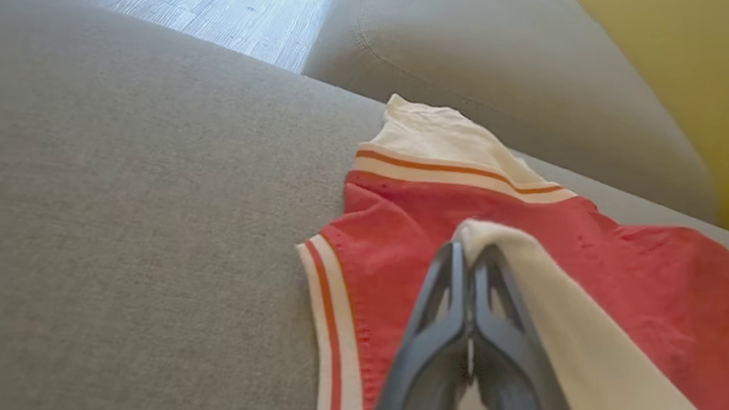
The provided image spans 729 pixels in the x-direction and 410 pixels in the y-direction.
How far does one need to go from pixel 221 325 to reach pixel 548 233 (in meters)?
0.174

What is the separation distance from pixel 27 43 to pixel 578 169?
0.509m

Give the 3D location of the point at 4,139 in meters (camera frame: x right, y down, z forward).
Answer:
(-0.141, -0.026, 0.224)

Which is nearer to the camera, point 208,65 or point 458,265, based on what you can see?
point 458,265

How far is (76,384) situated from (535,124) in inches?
19.74

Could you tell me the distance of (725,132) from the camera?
68.0cm

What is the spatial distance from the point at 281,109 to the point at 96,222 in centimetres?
13.3

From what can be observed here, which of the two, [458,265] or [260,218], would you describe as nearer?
[458,265]

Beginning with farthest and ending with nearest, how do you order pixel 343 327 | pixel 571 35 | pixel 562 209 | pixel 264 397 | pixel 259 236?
1. pixel 571 35
2. pixel 562 209
3. pixel 259 236
4. pixel 343 327
5. pixel 264 397

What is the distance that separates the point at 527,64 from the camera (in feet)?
1.963

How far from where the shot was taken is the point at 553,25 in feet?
2.633

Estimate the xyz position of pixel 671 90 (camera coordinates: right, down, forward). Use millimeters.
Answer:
(565, -215, 830)

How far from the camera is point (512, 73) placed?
1.855ft

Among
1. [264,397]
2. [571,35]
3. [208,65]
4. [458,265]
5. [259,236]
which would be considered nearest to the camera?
[458,265]

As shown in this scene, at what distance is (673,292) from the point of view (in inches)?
9.68

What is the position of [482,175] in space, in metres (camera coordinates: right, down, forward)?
(0.065, -0.017, 0.267)

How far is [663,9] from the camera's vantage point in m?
0.932

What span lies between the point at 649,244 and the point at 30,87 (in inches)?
13.06

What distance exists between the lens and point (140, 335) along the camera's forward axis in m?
0.172

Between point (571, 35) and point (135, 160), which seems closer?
point (135, 160)

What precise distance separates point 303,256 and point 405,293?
0.142 feet

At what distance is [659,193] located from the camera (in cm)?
58.8

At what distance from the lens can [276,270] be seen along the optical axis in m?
0.206
